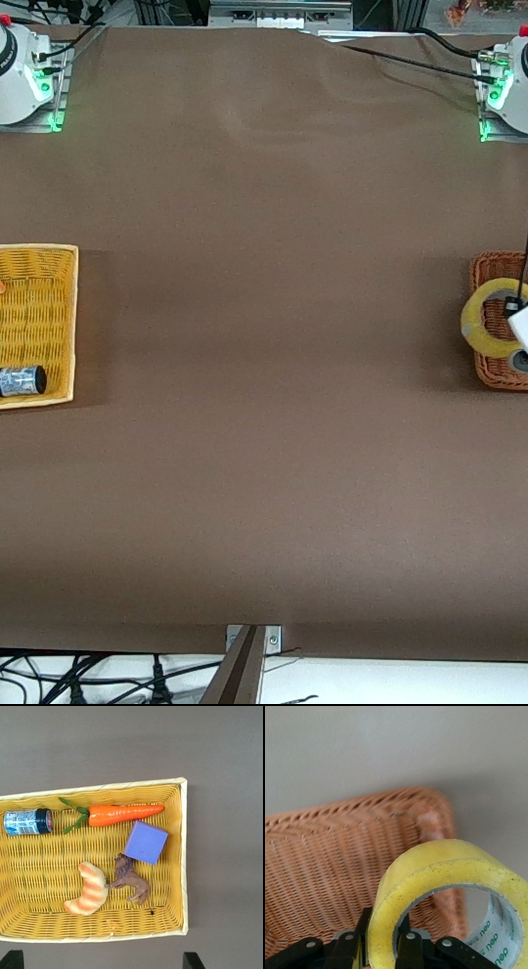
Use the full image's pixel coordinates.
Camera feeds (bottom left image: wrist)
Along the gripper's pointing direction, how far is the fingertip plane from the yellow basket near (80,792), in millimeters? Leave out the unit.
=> 315
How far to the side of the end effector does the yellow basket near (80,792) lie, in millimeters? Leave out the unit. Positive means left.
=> +61
